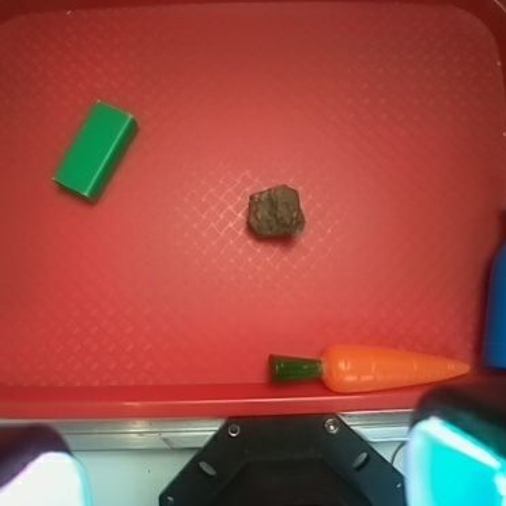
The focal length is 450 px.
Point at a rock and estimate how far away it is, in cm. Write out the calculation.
Location: (275, 212)
Edges: (248, 212), (302, 212)
Size in the image = 302 - 248 = 54 px
Actual size: about 3.5 cm
Distance from the camera = focal length * actual size / size in the image = 450 * 3.5 / 54 = 29.2 cm
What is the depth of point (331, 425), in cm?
27.0
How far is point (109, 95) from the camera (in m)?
0.302
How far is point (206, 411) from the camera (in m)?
0.274
